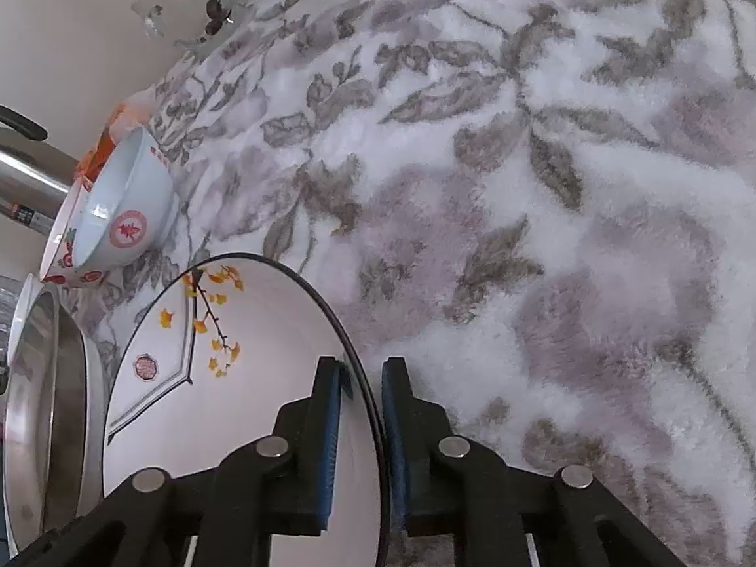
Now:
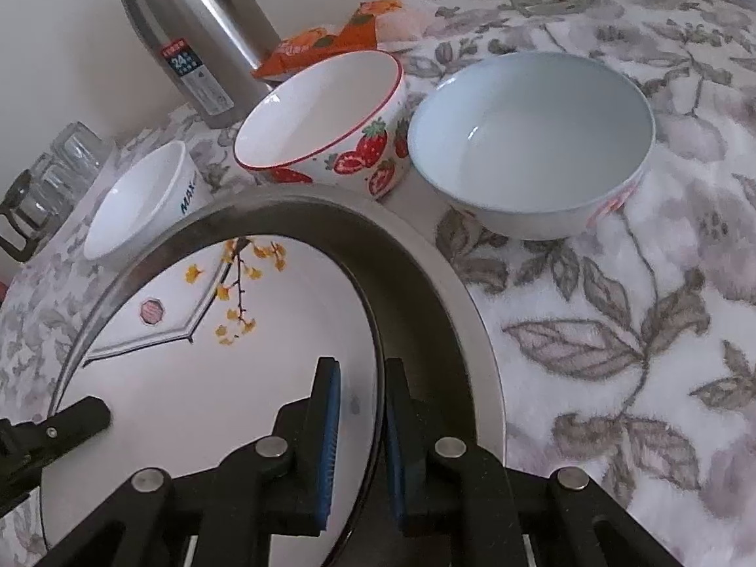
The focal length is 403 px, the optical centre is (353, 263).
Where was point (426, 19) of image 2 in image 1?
[146, 106]
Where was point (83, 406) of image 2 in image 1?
moved
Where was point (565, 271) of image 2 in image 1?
[158, 268]
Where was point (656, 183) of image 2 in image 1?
[209, 172]
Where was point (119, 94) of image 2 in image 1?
[17, 241]
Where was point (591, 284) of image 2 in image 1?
[166, 269]
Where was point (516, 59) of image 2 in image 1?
[122, 145]
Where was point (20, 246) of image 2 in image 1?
out of view
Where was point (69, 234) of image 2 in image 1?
hidden
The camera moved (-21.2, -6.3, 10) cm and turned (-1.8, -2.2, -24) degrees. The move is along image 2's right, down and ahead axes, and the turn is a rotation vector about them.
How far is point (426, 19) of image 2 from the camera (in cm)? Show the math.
Same point in image 1: (146, 106)
Lens distortion: too large to triangulate
Depth ≈ 33.3 cm
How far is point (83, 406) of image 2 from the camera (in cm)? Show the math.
Same point in image 1: it moved, so can't triangulate
Depth ≈ 16.1 cm
